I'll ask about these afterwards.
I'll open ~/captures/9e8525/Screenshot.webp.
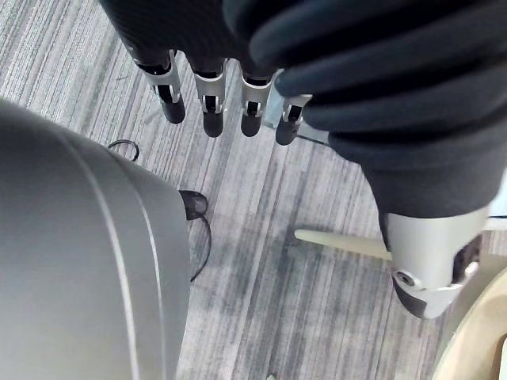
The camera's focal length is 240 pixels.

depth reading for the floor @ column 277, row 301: 55.1 centimetres
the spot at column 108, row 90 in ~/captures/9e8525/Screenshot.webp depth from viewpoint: 53.6 centimetres
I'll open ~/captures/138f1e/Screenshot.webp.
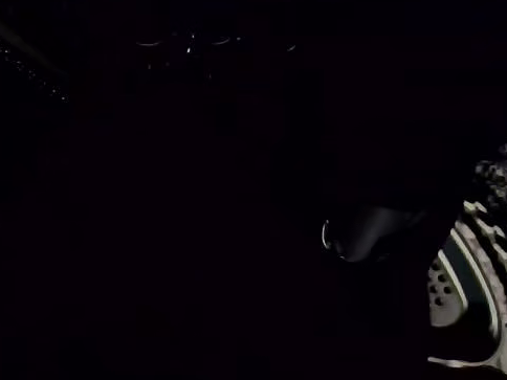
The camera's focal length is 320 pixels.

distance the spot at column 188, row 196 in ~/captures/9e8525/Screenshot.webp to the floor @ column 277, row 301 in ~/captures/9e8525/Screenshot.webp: 31.4 centimetres
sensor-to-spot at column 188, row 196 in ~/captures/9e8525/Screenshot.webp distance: 51.8 centimetres
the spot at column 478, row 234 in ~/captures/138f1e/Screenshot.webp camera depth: 38.9 centimetres
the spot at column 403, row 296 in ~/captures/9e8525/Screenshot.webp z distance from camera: 9.4 centimetres
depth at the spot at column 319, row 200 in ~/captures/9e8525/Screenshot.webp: 60.3 centimetres
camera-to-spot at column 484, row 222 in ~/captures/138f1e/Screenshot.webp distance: 37.9 centimetres
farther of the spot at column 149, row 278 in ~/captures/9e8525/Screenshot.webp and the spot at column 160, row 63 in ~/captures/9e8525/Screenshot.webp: The spot at column 160, row 63 in ~/captures/9e8525/Screenshot.webp
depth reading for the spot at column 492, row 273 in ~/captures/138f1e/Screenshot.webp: 37.4 centimetres
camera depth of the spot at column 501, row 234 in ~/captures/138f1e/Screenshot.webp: 36.5 centimetres
